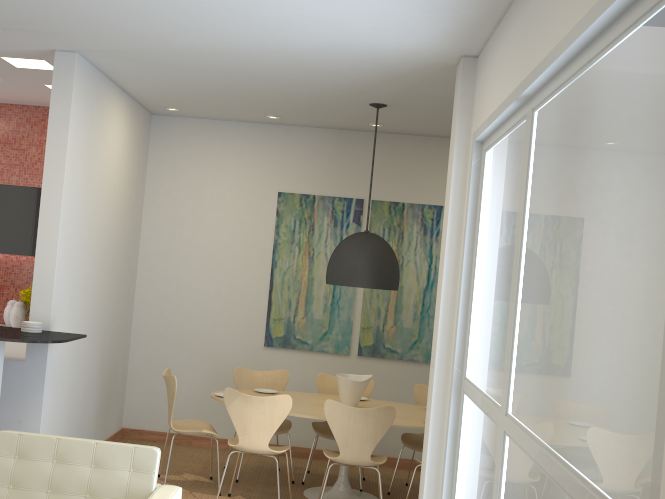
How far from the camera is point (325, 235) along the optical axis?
28.1 ft

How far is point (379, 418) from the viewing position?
6.34m

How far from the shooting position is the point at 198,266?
8.58m

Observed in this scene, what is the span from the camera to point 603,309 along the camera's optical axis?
265 cm

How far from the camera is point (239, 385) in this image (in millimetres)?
7721

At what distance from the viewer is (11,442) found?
4026mm

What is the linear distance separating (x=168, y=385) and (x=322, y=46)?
2961 millimetres

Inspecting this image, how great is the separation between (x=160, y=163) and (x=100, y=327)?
1948mm

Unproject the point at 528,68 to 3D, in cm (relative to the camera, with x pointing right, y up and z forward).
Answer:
(82, 76, 379)

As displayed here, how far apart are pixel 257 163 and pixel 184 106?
0.95 metres

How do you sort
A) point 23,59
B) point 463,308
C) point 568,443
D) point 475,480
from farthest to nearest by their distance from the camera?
point 23,59 → point 463,308 → point 475,480 → point 568,443

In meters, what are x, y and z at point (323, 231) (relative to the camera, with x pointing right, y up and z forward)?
(-0.09, 0.17, 8.55)

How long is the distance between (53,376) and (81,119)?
1.88 meters

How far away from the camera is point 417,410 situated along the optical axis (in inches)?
293

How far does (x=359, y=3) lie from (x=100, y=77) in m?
2.92

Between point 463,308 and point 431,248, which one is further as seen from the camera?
point 431,248

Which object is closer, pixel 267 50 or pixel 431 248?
pixel 267 50

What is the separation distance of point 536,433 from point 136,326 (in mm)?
5878

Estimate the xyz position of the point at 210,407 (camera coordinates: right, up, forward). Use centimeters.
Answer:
(-119, -154, 854)

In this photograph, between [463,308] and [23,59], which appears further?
[23,59]

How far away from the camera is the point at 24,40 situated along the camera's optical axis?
594cm

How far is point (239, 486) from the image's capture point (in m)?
7.18

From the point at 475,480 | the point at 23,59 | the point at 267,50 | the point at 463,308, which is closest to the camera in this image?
the point at 475,480
